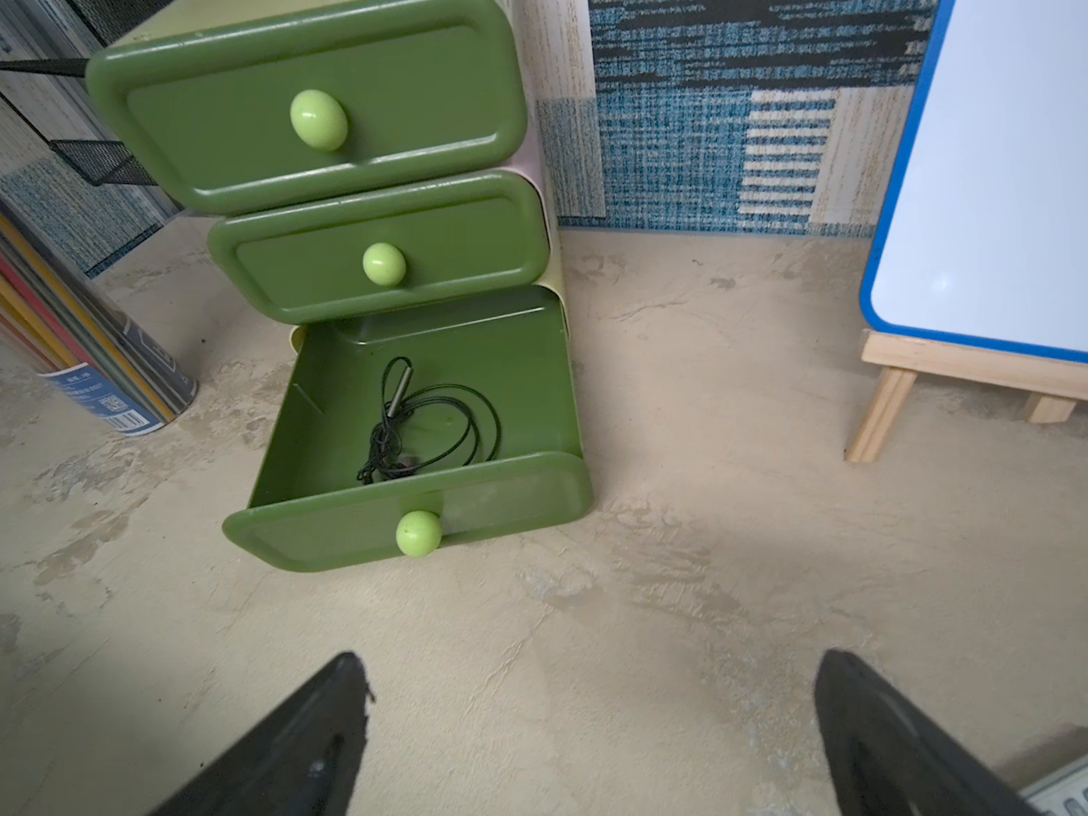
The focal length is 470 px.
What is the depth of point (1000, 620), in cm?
23.9
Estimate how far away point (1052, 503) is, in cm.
27.2
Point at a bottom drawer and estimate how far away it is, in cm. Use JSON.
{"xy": [316, 521], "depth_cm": 25.8}
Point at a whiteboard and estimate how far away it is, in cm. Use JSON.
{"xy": [1073, 231], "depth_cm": 20.8}
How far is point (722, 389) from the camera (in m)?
0.352
